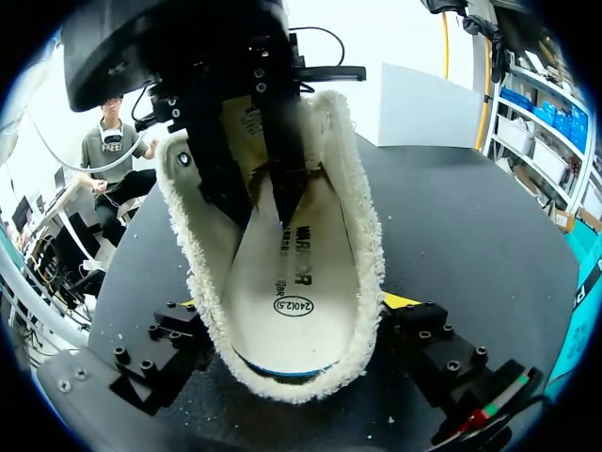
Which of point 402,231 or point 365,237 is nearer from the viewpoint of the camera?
point 365,237

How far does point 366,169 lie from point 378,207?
0.250 ft

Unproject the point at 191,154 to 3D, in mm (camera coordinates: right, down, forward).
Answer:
(-67, -42, 101)

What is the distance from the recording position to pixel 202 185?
4.54 inches

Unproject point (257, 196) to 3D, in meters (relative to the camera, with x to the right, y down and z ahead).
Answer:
(-0.033, -0.020, 0.141)

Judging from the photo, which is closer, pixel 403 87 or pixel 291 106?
pixel 291 106

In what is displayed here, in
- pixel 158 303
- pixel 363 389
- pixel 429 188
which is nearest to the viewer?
pixel 363 389

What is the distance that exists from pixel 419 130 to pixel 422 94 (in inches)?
2.70

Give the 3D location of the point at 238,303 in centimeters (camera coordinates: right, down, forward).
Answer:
(-3.1, 3.8, 8.5)

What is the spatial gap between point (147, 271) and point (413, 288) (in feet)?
0.709

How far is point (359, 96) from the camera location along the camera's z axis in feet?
0.943

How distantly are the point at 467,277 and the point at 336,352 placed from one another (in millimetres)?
124

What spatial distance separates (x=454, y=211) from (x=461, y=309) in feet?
0.379

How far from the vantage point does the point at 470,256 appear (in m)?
0.123

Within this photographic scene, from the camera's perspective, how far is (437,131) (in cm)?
28.3

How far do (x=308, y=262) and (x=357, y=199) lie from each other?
4.8 cm

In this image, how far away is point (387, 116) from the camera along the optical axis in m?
0.256

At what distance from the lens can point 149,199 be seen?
231 mm

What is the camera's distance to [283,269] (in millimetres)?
106

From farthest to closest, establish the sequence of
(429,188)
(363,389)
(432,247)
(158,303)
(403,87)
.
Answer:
1. (403,87)
2. (429,188)
3. (432,247)
4. (158,303)
5. (363,389)

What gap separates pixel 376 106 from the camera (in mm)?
253

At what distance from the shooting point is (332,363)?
59 mm

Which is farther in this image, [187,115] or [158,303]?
[158,303]
